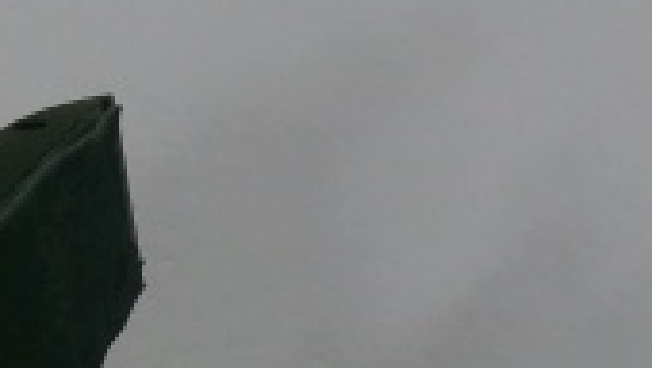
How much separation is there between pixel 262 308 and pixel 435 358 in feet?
0.116

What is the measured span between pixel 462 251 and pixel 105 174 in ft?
0.282

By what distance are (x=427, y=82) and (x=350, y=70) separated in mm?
18

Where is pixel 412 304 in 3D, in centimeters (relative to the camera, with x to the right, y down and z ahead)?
(1.7, 2.4, 16.1)

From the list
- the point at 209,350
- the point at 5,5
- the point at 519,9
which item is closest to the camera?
the point at 209,350

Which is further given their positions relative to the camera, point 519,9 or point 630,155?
point 519,9

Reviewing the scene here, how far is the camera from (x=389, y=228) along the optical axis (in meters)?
0.170

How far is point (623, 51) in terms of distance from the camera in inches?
7.30

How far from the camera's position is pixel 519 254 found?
163mm

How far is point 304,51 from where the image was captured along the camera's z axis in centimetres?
19.7

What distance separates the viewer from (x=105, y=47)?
20.5 cm

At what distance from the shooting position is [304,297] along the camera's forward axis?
165mm

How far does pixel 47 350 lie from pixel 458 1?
0.464 feet

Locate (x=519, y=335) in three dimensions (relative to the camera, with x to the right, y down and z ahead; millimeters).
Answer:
(37, 29, 155)

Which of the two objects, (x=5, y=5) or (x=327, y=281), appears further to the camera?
(x=5, y=5)

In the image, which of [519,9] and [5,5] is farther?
[5,5]

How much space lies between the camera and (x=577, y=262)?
16.1 cm

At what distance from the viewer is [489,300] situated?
0.522 feet

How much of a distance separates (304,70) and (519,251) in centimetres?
6.6

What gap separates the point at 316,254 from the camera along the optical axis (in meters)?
0.169

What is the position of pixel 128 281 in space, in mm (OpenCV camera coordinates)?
(-25, 12, 106)

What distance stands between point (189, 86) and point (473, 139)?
0.066m

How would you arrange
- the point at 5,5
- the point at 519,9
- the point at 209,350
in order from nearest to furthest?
the point at 209,350, the point at 519,9, the point at 5,5
